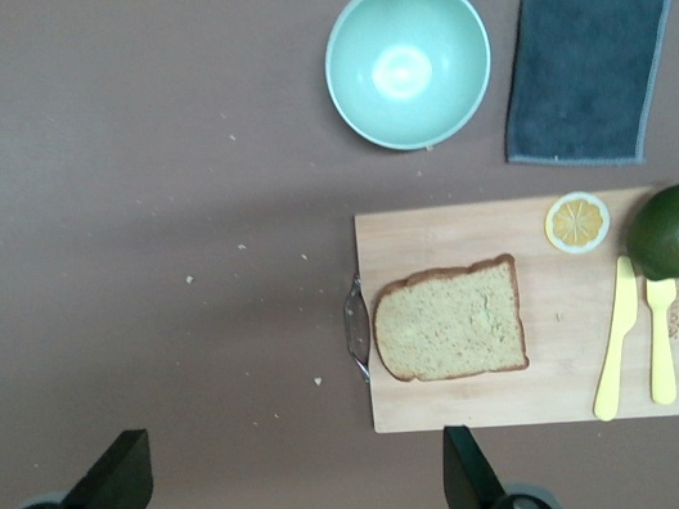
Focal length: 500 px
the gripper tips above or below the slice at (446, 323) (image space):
below
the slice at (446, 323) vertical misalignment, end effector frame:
down by 0.04m
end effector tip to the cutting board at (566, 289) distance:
0.40m
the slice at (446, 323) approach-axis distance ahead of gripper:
0.31m
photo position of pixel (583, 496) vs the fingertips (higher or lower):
lower
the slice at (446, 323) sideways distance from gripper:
right by 0.13m
